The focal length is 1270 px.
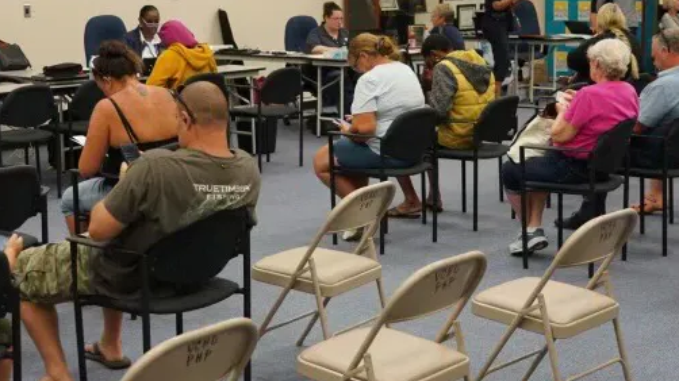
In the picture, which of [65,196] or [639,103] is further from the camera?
[639,103]

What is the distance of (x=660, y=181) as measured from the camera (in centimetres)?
763

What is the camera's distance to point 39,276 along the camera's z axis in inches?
169

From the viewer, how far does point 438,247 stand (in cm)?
681

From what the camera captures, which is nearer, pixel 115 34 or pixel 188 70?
pixel 188 70

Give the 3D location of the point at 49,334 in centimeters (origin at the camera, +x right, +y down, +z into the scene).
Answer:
(-100, 50, 435)

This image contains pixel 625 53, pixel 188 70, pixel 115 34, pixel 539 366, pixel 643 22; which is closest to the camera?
pixel 539 366

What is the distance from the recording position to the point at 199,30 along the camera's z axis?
11.9 m

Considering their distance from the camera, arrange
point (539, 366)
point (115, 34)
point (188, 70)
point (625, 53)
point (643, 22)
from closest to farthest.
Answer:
point (539, 366), point (625, 53), point (188, 70), point (115, 34), point (643, 22)

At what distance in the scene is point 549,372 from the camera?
478 centimetres

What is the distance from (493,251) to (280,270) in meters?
2.31

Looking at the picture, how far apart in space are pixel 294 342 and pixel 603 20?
4.09 metres

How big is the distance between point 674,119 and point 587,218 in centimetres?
71

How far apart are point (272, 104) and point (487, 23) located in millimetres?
4112

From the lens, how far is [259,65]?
35.5 ft

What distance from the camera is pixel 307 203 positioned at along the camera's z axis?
26.5 feet

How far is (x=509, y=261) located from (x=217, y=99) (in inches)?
107

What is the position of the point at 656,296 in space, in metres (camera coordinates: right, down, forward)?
(1.46, 0.49, 5.86)

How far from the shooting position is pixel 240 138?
9899 mm

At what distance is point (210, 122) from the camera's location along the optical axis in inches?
165

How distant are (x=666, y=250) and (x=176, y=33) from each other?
4.45 metres

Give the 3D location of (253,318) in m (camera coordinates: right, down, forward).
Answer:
(-0.37, 0.55, 5.46)

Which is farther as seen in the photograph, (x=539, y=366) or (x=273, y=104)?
(x=273, y=104)
